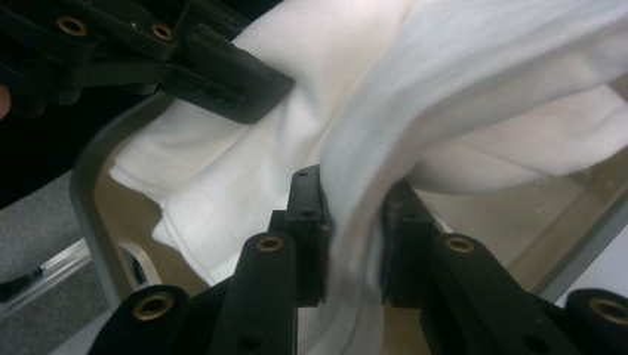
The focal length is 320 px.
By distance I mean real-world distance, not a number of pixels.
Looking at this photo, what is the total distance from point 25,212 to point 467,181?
1392 millimetres

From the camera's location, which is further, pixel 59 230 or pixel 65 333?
pixel 59 230

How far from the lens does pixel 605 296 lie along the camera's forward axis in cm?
5.6

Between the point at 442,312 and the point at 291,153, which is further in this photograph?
the point at 291,153

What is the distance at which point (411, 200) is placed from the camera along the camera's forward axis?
0.261 ft

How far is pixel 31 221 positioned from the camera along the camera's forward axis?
3.399 feet

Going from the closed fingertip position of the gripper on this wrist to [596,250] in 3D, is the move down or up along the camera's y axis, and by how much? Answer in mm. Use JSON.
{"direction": "down", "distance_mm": 19}

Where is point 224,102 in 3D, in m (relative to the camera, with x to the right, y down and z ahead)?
(-0.026, -0.021, 0.093)

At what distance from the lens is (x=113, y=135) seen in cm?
16.8

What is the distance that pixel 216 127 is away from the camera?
109 mm

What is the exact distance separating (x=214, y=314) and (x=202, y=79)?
0.07m

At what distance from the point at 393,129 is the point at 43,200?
1.36m

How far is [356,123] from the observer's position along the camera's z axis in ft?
0.28

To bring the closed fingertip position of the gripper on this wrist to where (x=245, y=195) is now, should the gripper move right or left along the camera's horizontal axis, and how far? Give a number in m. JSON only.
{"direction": "left", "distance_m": 0.032}

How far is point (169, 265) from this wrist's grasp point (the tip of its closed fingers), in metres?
0.11

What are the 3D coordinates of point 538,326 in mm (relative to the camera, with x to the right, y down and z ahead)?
(33, 22, 47)

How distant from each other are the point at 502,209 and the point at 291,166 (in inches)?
6.34

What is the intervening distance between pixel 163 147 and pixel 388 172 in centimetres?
8.2

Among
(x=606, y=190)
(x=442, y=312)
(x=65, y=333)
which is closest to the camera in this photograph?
(x=442, y=312)

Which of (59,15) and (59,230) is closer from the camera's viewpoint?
(59,15)

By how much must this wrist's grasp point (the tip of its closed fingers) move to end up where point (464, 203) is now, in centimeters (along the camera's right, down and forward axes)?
(8.8, 1.0, 9.4)

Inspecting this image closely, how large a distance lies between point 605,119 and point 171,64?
12.7 cm

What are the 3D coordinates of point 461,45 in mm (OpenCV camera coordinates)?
(35, -31, 76)

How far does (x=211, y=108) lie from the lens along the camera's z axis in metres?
0.09

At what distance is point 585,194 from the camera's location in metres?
0.19

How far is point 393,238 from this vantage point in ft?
0.24

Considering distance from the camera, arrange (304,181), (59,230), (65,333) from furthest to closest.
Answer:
1. (59,230)
2. (65,333)
3. (304,181)
